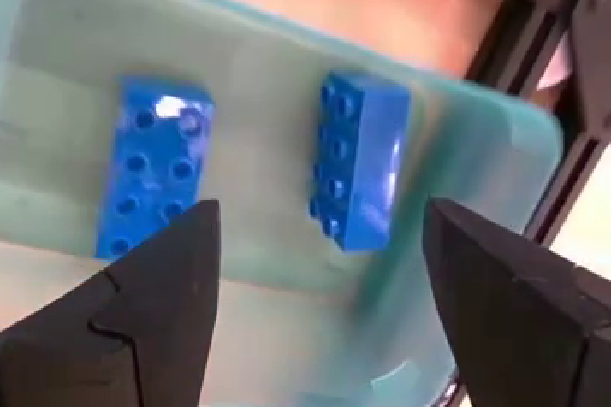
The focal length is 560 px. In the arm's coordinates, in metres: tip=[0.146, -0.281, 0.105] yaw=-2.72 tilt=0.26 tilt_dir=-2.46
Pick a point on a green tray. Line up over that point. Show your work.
Green tray: pixel (488, 142)
Going straight down, the gripper lands at: (228, 89)
Offset right in the picture: about 0.098 m
Offset up in the picture: about -0.020 m
Picture right, in the arm's axes = (cos(yaw), sin(yaw)) = (cos(-2.72), sin(-2.72)) = (-0.912, -0.409)
Picture up, in the arm's axes = (-sin(yaw), cos(yaw)) = (0.409, -0.912)
Move = offset right * picture right + offset up * picture up = 0.098 * (-0.912, -0.409) + (-0.020) * (0.409, -0.912) = (-0.098, -0.022) m
New position = tip + move = (0.146, -0.281) + (-0.098, -0.022) = (0.048, -0.303) m
Length of the move = sqrt((-0.098)^2 + (-0.022)^2) = 0.100 m
Already lined up (within 0.02 m)? 0.100 >= 0.02, so no
